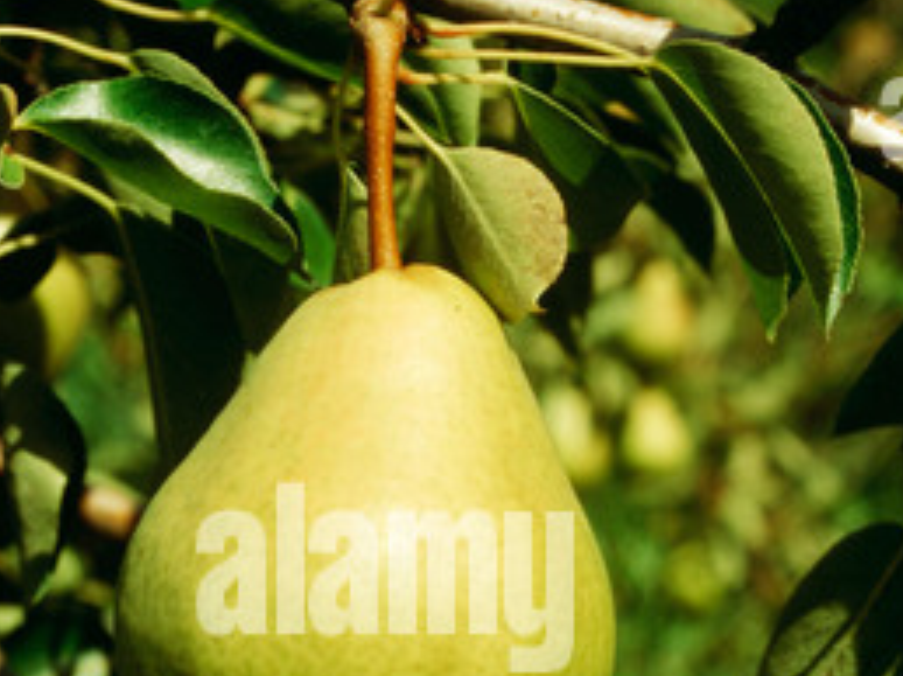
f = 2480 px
How much distance separates the camera from the ripe pear near (323, 625) (inches)? A rough figure will do. Answer in JSON.
Answer:
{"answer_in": 14}
How far is the leaf near (782, 159) from where the picture was taken (inches)? A rough figure will do. Answer in JSON.
Answer:
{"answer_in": 15}
I'm wondering how far the leaf near (782, 159) is from the ripe pear near (323, 625). Give it in inches. A rough figure will do. Answer in JSON.
Answer:
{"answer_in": 4}
